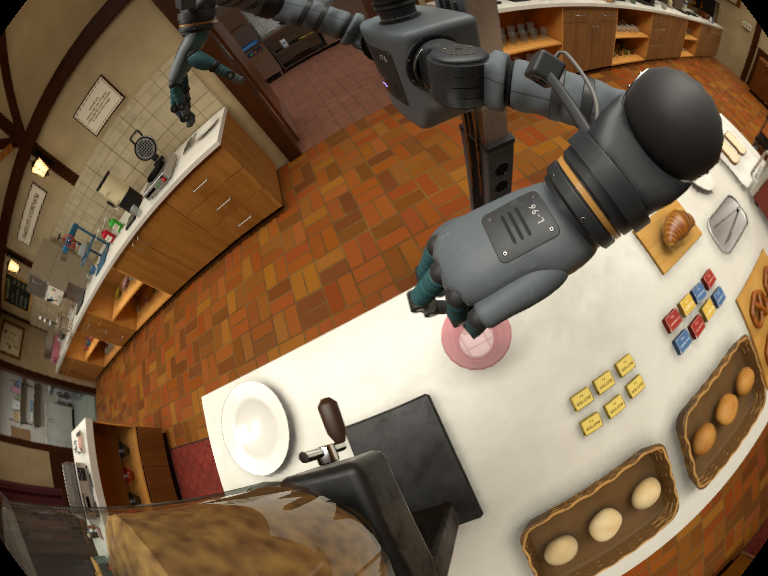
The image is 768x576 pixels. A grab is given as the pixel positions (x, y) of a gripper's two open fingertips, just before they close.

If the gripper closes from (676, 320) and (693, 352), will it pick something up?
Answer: No

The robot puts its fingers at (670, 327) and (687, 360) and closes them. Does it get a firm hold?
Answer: No

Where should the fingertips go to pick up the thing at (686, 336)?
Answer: [[673, 355], [683, 326]]

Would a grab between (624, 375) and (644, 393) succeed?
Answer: No

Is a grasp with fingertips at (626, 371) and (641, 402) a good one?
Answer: No

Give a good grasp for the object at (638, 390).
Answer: [[629, 404], [637, 368]]

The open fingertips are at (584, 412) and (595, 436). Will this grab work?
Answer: Yes

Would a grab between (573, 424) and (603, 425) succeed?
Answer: Yes

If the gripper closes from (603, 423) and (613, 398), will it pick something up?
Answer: No

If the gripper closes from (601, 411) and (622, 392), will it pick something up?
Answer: Yes

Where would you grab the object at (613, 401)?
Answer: [[608, 394], [619, 419]]

